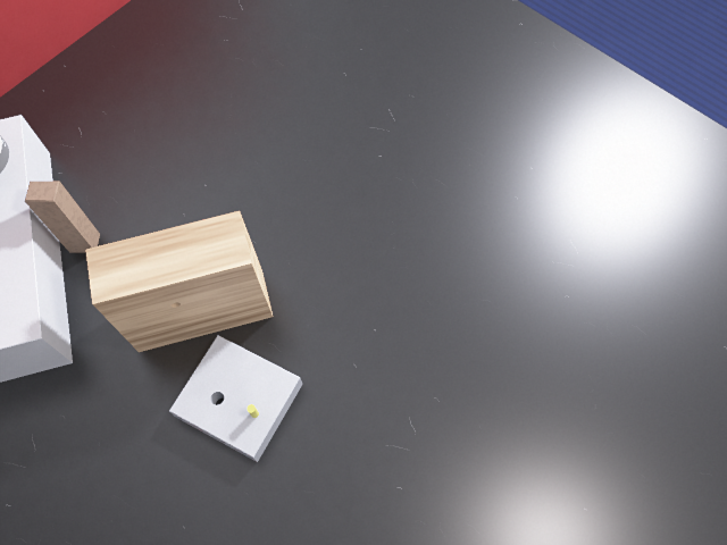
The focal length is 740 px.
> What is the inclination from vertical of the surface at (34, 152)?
0 degrees
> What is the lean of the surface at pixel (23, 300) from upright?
90 degrees
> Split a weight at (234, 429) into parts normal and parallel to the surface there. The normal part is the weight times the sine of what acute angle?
90 degrees
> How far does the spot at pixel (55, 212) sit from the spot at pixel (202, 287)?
12.6 cm
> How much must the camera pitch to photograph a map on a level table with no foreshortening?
25 degrees
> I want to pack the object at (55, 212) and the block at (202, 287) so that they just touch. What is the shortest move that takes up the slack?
5.3 cm
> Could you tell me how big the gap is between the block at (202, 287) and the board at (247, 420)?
0.9 cm
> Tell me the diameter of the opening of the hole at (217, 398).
0.9 cm
